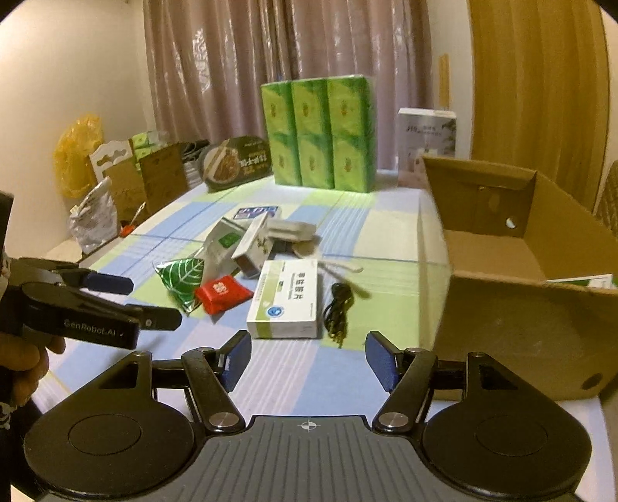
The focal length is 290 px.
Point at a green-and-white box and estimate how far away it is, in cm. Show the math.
Position in the image: (284, 306)
Endpoints: (253, 299), (316, 299)
Size in pixels = 316 - 253 = 63 px
Real size: about 6.9 cm
Depth = focal length * real size / size in pixels = 290 * 6.9 / 63 = 31.8 cm
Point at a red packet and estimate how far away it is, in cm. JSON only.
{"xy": [219, 295], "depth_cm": 32.9}
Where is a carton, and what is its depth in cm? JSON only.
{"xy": [498, 231], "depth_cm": 41.9}
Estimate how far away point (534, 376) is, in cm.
16.5
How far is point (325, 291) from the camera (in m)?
0.355
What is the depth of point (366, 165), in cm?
58.6
